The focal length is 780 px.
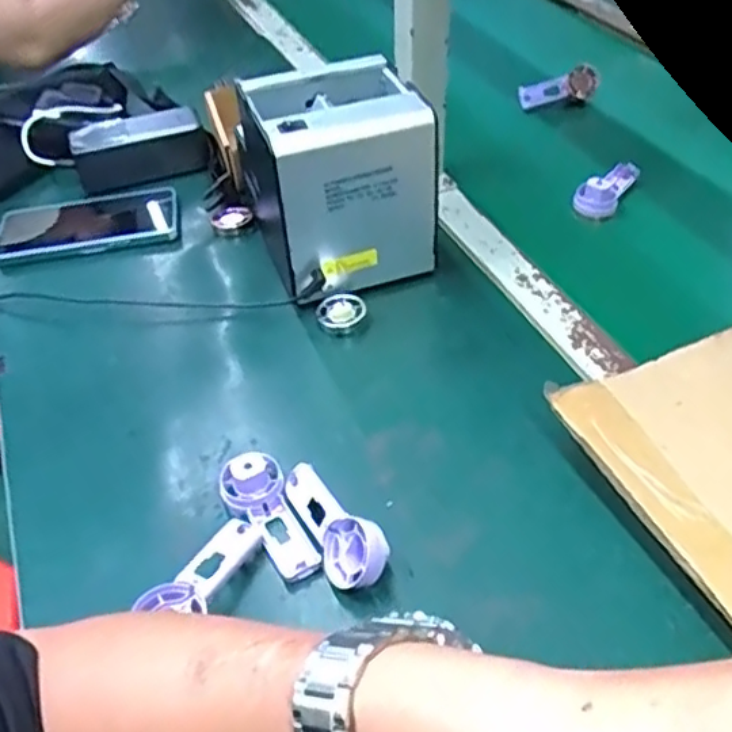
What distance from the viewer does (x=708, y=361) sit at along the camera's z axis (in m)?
0.529

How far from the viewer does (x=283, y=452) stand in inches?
21.52

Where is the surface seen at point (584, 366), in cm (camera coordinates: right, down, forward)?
(16.5, 0.1, 58.6)

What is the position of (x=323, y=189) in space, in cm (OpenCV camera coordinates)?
(-3.2, -13.4, 58.8)

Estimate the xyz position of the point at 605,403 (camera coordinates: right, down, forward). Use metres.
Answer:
(0.155, 0.024, 0.502)

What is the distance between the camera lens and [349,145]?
1.892ft

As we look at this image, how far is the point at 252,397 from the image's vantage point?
1.948 feet

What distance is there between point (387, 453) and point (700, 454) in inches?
7.98

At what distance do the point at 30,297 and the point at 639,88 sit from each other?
0.799 meters

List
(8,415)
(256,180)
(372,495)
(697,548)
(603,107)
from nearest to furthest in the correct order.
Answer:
(697,548)
(372,495)
(8,415)
(256,180)
(603,107)

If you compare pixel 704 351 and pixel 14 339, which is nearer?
pixel 704 351

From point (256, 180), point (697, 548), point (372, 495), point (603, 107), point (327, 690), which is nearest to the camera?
point (327, 690)

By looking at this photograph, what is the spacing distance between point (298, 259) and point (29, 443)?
0.810 feet

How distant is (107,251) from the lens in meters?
0.715

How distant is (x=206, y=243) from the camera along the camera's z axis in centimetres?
73.0

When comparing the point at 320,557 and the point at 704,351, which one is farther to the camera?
the point at 704,351

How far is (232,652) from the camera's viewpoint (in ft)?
0.901

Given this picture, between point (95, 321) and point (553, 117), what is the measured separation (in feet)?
1.949

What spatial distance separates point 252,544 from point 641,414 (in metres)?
0.258

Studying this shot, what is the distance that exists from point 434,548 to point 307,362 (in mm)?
200

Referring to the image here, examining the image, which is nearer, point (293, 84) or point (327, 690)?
point (327, 690)

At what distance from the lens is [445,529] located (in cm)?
48.7

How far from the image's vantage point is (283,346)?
0.630 m
